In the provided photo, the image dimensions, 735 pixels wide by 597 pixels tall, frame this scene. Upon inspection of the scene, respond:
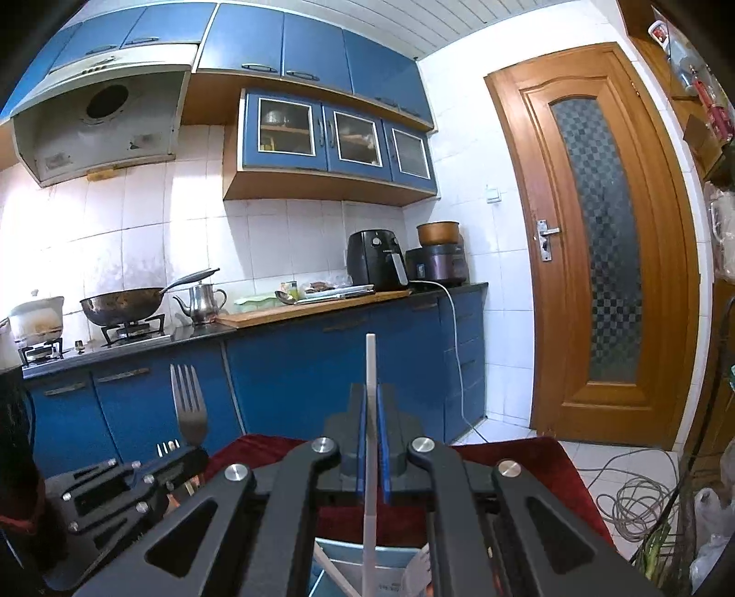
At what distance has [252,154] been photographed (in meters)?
0.837

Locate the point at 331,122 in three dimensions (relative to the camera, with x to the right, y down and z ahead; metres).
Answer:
(-0.162, -0.869, 1.023)

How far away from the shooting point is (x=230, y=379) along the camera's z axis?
25.94 inches

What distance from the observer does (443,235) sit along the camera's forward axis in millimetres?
1308

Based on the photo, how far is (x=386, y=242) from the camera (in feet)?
3.942

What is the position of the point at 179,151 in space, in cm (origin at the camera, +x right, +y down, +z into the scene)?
(-85.3, -75.6, 89.2)

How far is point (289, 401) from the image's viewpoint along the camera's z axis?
75.9 cm

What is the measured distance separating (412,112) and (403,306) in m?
1.121

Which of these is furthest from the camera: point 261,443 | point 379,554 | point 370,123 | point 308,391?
point 370,123

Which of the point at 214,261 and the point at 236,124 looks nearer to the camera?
the point at 236,124

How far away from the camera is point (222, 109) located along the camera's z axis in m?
0.860

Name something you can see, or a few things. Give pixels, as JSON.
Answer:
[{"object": "white chopstick", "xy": [370, 363]}, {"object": "wok", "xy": [120, 310]}]

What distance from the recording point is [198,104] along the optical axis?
764 millimetres

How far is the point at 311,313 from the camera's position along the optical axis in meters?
0.752

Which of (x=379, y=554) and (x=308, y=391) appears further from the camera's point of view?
(x=308, y=391)

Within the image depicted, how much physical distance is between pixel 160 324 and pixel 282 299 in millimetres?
466

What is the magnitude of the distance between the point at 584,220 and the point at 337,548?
130.0 cm

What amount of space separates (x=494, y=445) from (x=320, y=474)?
38.6 cm
